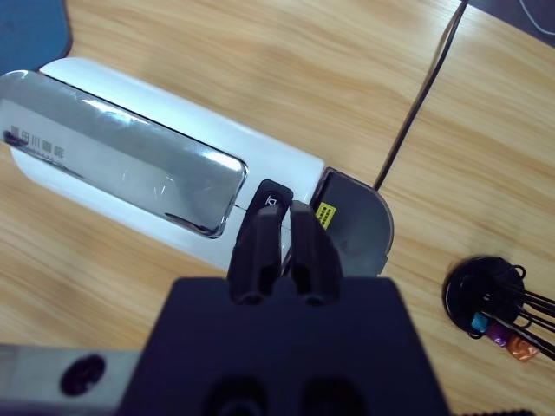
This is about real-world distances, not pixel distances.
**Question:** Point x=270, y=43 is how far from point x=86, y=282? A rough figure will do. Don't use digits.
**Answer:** Forty-four centimetres

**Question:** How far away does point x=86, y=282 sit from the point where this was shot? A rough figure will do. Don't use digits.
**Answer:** Thirty-nine centimetres

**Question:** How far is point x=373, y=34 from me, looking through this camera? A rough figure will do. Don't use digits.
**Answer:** Thirty-five centimetres

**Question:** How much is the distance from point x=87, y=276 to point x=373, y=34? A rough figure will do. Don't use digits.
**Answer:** Fifty-four centimetres

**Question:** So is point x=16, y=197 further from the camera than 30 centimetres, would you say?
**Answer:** Yes

